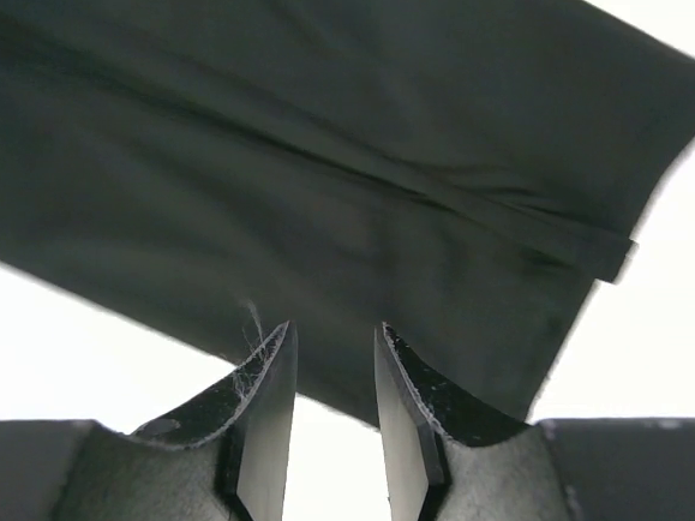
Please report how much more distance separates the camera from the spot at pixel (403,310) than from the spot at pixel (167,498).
The spot at pixel (403,310) is farther by 176 mm.
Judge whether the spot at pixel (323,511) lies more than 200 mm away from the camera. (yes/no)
Yes
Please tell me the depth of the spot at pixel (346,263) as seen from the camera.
Maybe 224 mm.
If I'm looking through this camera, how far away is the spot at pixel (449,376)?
About 229 mm from the camera.
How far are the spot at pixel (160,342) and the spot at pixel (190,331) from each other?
About 18 mm apart.
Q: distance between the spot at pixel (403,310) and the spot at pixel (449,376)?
Just about 41 mm.
